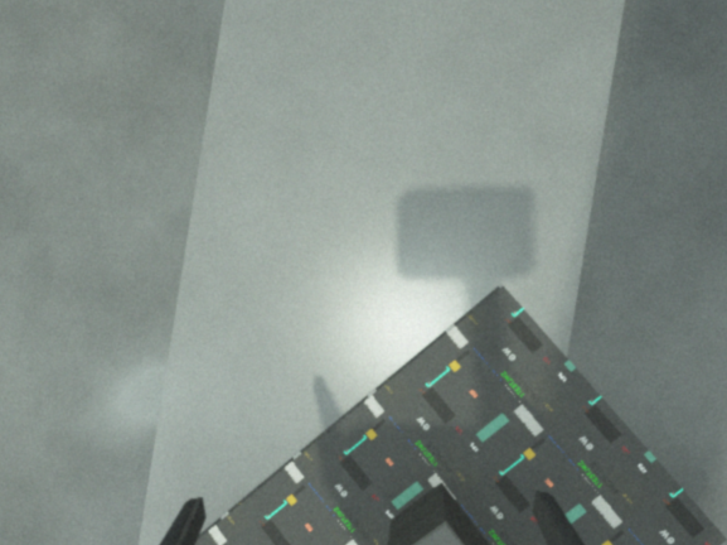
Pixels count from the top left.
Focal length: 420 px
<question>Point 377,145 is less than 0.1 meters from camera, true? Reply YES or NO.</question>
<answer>NO</answer>
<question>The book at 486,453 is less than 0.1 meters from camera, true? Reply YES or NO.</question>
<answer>NO</answer>
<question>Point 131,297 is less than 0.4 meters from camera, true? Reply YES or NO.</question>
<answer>YES</answer>
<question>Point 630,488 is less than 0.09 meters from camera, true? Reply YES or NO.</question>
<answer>NO</answer>
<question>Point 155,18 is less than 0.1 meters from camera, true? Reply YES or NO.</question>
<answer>NO</answer>
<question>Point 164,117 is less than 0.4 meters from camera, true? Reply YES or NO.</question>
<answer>YES</answer>
